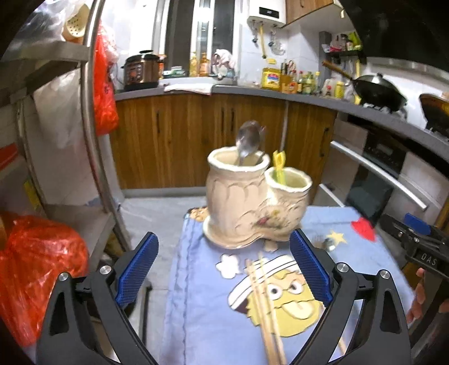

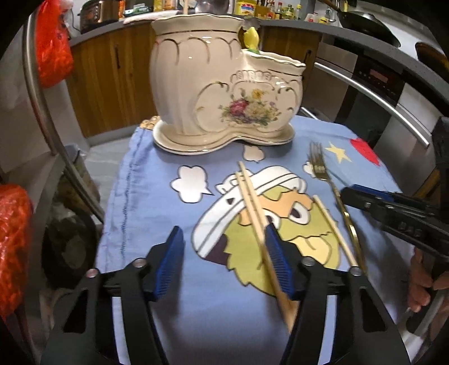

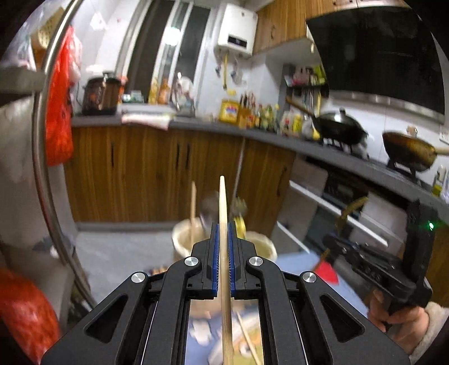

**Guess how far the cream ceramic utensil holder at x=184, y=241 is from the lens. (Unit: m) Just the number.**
0.224

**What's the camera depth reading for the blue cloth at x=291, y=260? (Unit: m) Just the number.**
0.399

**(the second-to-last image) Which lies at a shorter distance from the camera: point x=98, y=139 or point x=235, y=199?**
point x=235, y=199

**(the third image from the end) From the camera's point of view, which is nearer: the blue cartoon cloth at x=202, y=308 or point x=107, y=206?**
blue cartoon cloth at x=202, y=308

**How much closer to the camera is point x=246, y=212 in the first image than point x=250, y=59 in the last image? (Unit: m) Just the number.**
1.163

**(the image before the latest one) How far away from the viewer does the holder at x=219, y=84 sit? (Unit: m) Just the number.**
0.126

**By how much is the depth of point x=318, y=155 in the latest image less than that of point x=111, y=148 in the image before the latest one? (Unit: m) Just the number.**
0.366

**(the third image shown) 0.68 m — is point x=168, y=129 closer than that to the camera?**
nope

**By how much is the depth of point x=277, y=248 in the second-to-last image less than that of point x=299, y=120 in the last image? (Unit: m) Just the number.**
1.198

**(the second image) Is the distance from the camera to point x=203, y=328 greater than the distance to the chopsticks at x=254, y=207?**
nope

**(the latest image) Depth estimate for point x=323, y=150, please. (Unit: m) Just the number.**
0.564

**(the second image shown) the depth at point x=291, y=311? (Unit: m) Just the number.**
0.097

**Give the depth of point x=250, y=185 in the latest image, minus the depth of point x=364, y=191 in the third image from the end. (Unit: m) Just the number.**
0.588

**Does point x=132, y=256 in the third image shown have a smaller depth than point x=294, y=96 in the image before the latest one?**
nope

